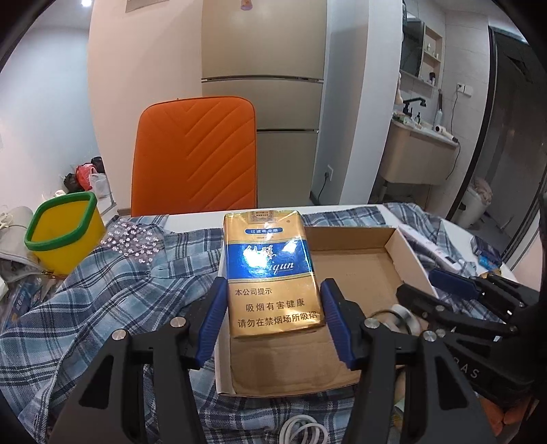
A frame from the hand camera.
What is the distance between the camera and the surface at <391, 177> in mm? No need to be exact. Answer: 1225mm
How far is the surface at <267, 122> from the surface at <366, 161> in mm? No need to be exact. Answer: 653mm
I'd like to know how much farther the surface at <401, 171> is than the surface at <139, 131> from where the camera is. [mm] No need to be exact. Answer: 750mm
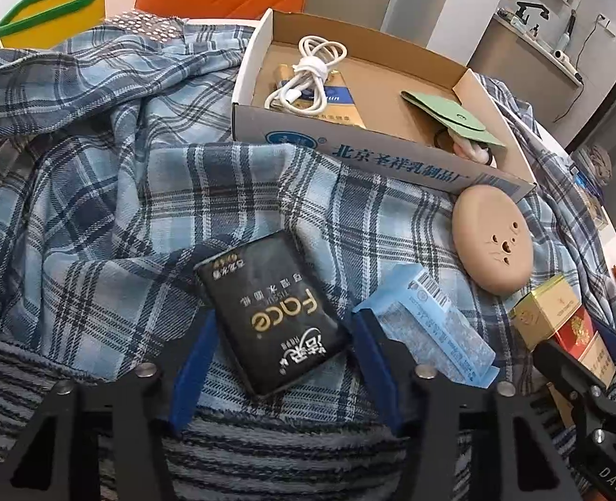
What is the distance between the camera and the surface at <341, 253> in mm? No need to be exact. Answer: 159mm
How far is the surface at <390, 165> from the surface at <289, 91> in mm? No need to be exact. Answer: 81mm
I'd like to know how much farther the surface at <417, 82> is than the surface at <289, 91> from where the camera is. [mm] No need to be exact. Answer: 107mm
